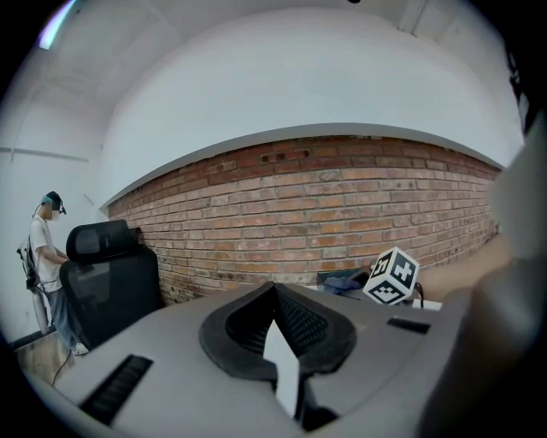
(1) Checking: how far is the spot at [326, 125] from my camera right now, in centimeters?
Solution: about 40.8 cm
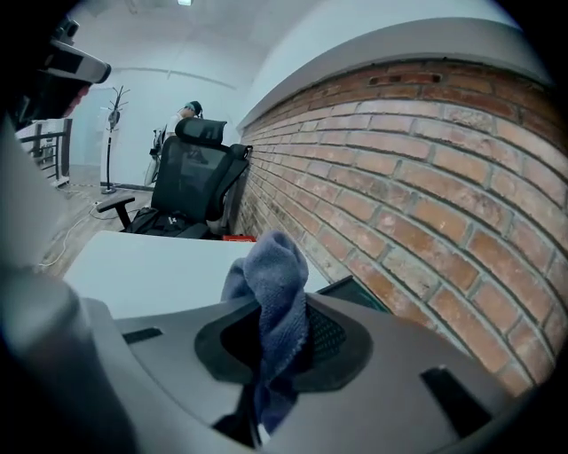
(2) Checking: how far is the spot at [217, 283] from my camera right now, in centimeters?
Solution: about 23.5 cm
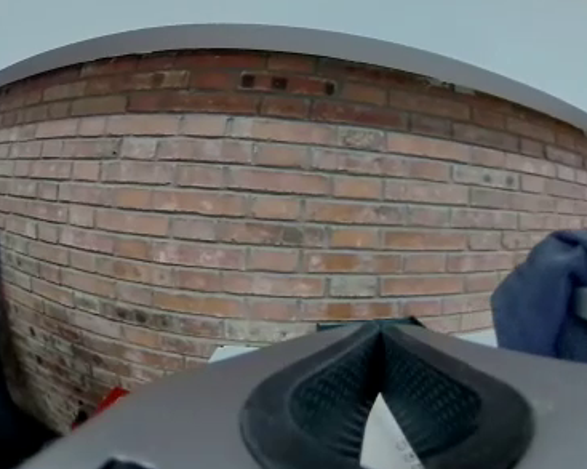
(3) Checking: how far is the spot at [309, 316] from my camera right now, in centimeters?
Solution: about 58.3 cm
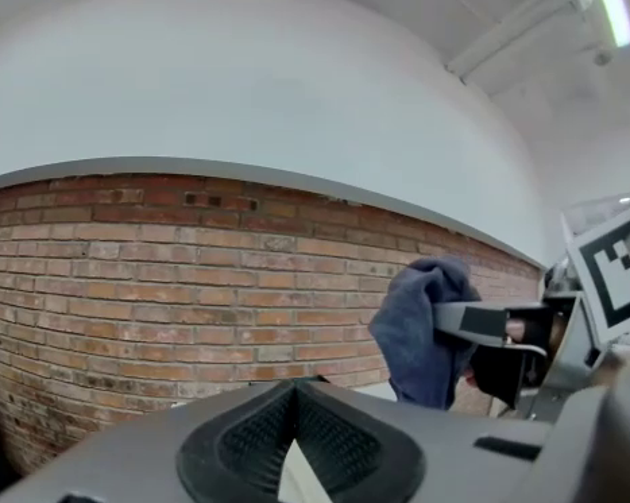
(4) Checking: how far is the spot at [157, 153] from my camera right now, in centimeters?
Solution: about 41.4 cm
